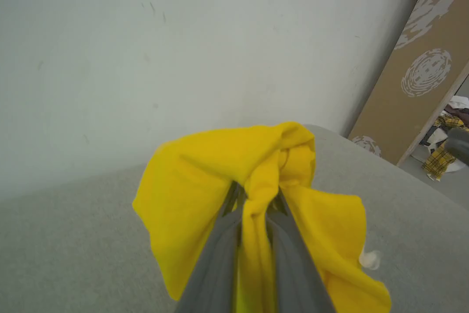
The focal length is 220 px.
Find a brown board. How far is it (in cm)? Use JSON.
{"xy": [425, 74], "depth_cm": 72.8}
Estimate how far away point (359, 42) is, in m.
0.720
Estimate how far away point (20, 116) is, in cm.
29.7
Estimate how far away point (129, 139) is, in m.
0.416
